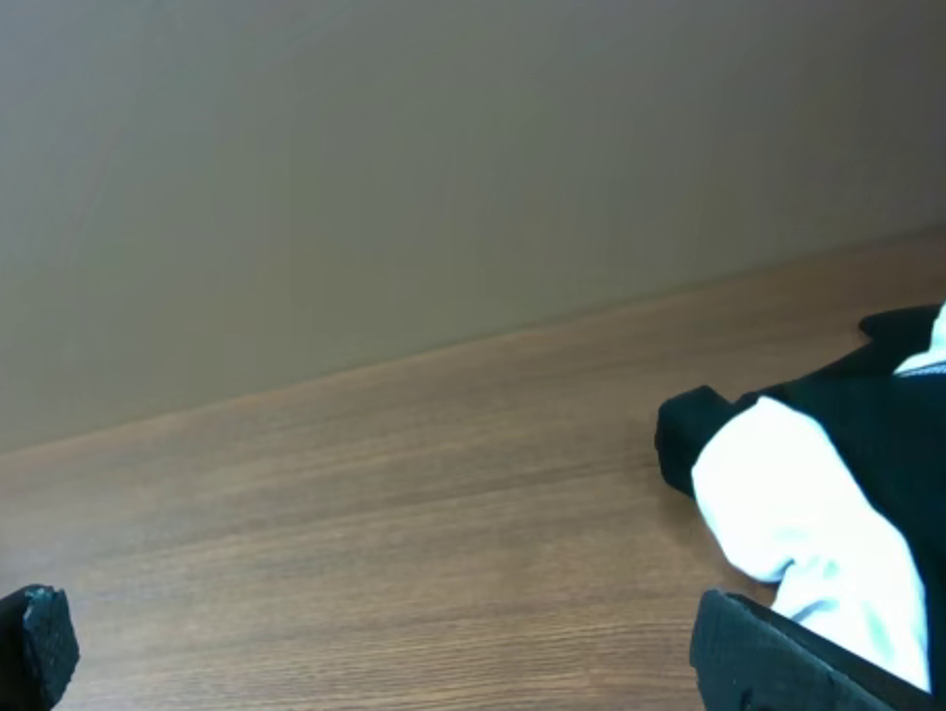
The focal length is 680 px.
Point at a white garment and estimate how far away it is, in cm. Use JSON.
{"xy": [803, 534], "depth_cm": 28.3}
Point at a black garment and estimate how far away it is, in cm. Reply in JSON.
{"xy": [942, 438], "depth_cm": 32.0}
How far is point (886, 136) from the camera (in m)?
0.505
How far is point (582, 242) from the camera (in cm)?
57.2
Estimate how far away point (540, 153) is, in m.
0.539
